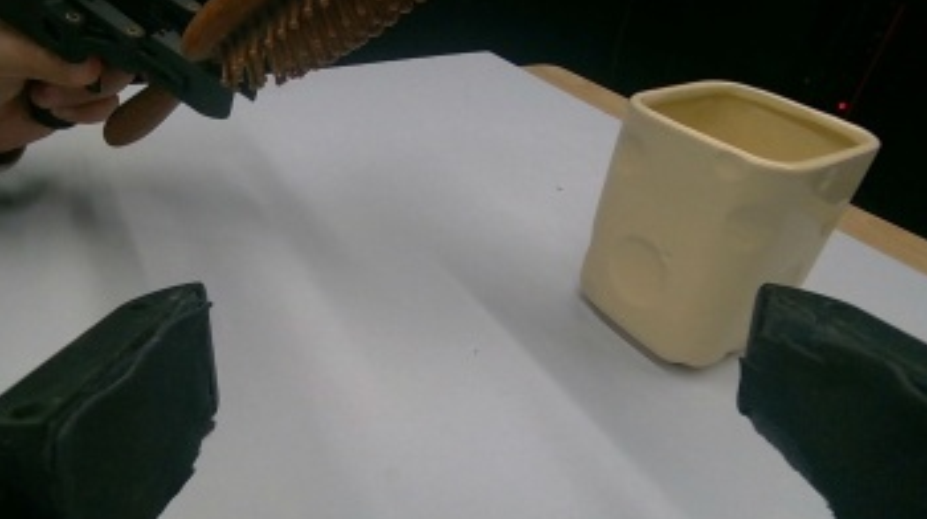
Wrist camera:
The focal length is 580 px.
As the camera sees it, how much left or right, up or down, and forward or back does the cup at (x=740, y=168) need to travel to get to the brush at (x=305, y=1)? 6.1 inches left / 2.0 inches up / 0.8 inches back
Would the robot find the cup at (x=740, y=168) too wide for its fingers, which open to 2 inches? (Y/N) Y
